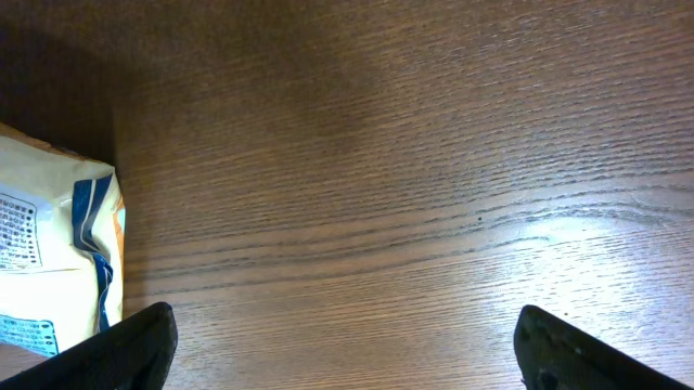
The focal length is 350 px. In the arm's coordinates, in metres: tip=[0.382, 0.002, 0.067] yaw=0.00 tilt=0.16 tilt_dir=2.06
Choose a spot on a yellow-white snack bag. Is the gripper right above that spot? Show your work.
Yellow-white snack bag: pixel (61, 200)
Where the gripper would land: (356, 222)
Offset right in the picture ≈ -0.117 m
Offset up in the picture ≈ 0.017 m
Picture right, in the arm's axes = (cos(yaw), sin(yaw)) = (cos(0.00), sin(0.00)) = (1.000, 0.000)
Picture up, in the arm's axes = (-sin(yaw), cos(yaw)) = (0.000, 1.000)
Move = offset right × picture right + offset up × picture up = -0.117 × (1.000, 0.000) + 0.017 × (0.000, 1.000) = (-0.117, 0.017) m
Goal = tip + move = (0.382, 0.002) + (-0.117, 0.017) = (0.265, 0.019) m
Length of the move = √((-0.117)² + 0.017²) = 0.118 m
Lined up (within 0.02 m)? 0.118 ≥ 0.02, so no
